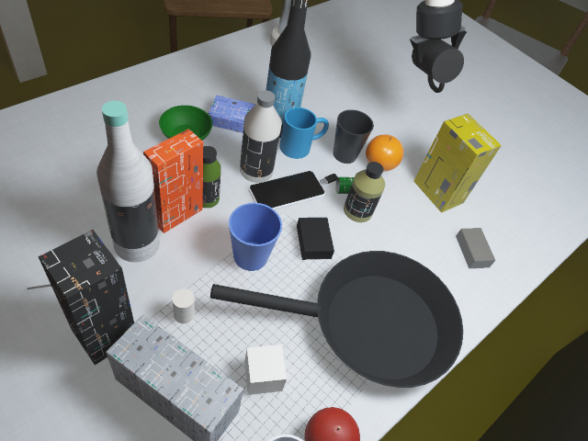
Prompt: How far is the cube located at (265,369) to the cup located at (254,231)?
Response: 0.256 m

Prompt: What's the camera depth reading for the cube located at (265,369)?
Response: 0.723 m

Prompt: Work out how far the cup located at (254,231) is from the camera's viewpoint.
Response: 0.888 m

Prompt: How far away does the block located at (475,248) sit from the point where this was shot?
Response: 0.947 m

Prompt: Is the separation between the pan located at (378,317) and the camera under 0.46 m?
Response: No

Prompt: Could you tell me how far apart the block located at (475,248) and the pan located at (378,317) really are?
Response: 0.241 m

